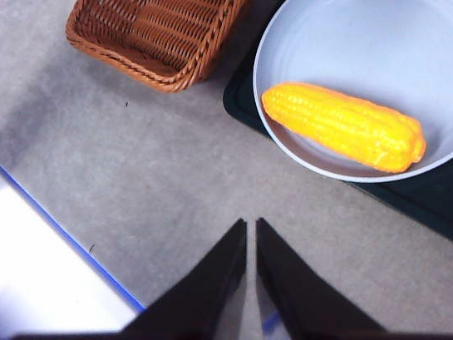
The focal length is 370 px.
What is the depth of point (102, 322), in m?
0.36
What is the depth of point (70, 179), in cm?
43.0
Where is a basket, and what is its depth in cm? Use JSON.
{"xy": [155, 20], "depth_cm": 43.6}
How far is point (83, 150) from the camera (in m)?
0.43
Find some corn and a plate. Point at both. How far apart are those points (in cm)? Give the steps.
Corn: pixel (343, 125), depth: about 27.9 cm
Plate: pixel (442, 16), depth: about 31.2 cm
Difference across the image: about 12.9 cm
Depth difference = 31.2 - 27.9 = 3.3 cm
Distance = sqrt(difference across the image^2 + depth difference^2) = sqrt(12.9^2 + 3.3^2) = 13.3 cm
